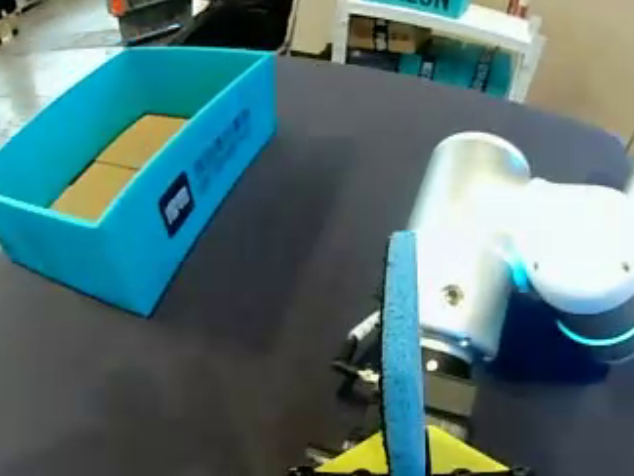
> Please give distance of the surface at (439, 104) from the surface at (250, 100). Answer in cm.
38.1
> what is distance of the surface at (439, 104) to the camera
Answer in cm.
73.4
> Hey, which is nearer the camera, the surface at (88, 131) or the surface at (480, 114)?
surface at (88, 131)
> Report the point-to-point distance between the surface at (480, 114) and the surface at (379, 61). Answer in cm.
98.4
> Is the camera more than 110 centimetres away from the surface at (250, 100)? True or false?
False.
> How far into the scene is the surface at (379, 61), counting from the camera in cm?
157.3
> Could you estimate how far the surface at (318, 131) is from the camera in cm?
66.0
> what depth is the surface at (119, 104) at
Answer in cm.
64.9
